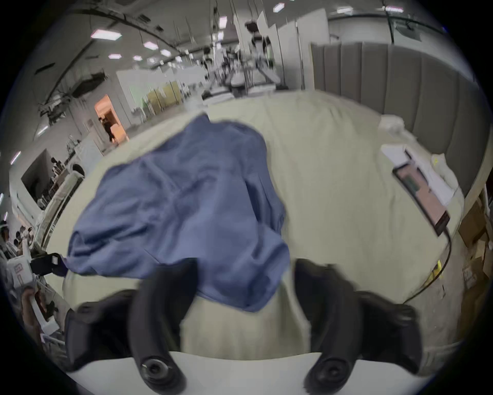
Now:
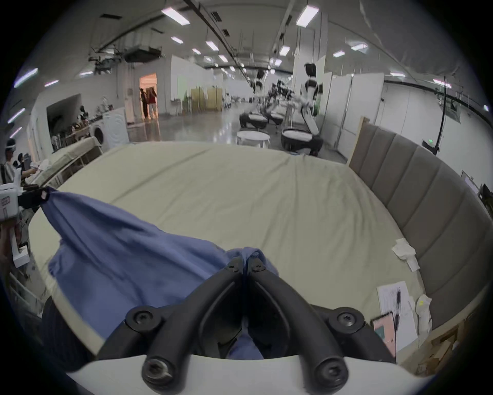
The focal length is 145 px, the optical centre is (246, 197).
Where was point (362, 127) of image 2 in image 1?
[312, 51]
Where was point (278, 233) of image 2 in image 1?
[259, 130]
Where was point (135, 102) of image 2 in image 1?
[98, 129]
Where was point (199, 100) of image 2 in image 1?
[158, 101]
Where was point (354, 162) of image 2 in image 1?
[318, 84]
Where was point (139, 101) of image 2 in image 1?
[102, 127]
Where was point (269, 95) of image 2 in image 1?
[223, 66]
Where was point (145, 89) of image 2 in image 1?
[103, 116]
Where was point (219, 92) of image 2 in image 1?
[174, 86]
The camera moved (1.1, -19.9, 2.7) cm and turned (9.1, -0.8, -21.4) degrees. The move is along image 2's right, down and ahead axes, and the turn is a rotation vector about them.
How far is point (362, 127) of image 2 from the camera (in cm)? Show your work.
Same point in image 1: (312, 51)
Lens distortion: too large to triangulate
Depth: about 69.6 cm
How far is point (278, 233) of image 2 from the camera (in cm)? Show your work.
Same point in image 1: (259, 130)
Lens distortion: too large to triangulate
Depth: about 38.0 cm
